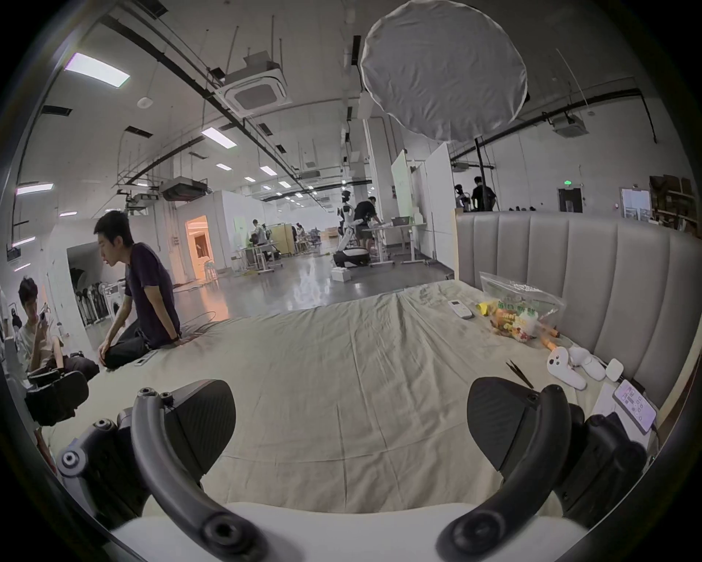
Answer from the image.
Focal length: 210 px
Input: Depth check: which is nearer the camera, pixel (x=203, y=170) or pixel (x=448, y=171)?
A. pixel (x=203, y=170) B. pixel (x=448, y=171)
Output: B
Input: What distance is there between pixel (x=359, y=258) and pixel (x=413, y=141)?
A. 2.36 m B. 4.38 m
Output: B
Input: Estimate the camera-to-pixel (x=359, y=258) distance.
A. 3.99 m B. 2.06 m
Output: A
